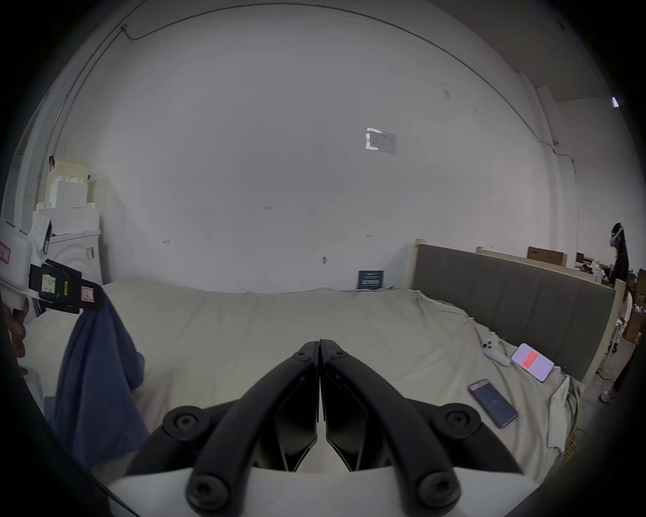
Looking at this photo, what's the depth of point 377,154? I need it in cm. 107
Find the distance between point 309,155 and the camera. I need it in cm. 99
Let me know the depth of point 358,233. I need it in cm. 112
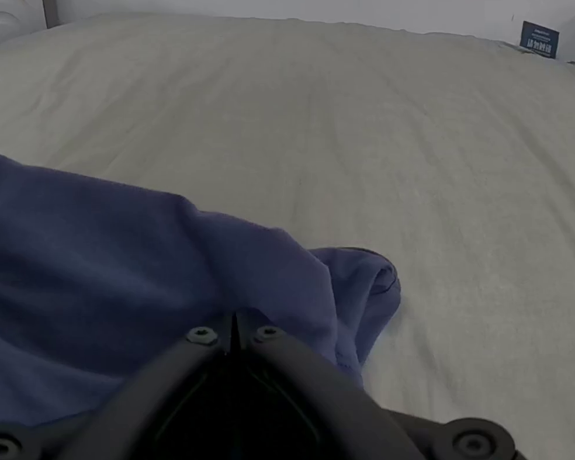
Looking at this photo, what's the depth of point 62,310? I need it in cm. 12
Find the distance between point 19,59 and the camera. I need it in cm. 45
Let me know the depth of point 110,3. I need it in cm. 91
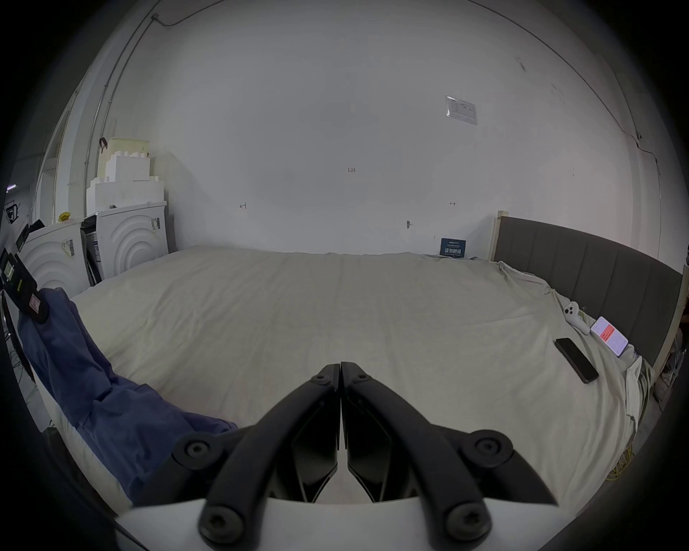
Looking at this photo, what's the depth of point 481,192? I need it in cm. 102
Find the distance between point 508,318 and the camera. I need it in cm. 44
Let me know the depth of point 462,278. I need it in cm. 71
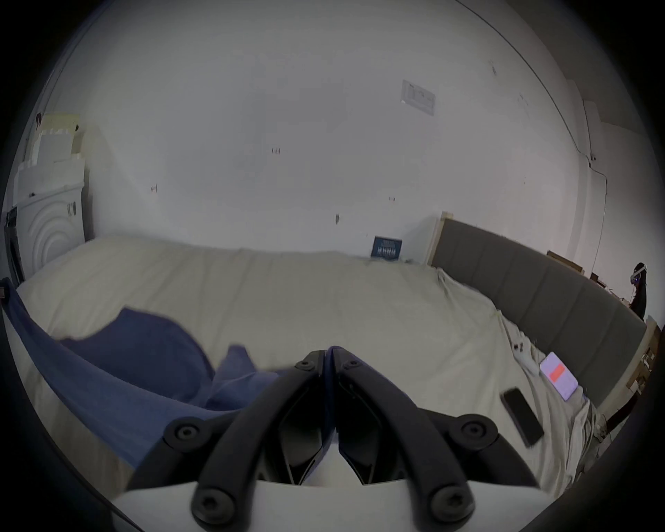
Looking at this photo, what's the depth of point 279,332? I need it in cm. 39
Find the distance between point 467,187 and the camera. I need it in cm. 102
Let me know the depth of point 310,377. I need it in cm. 8
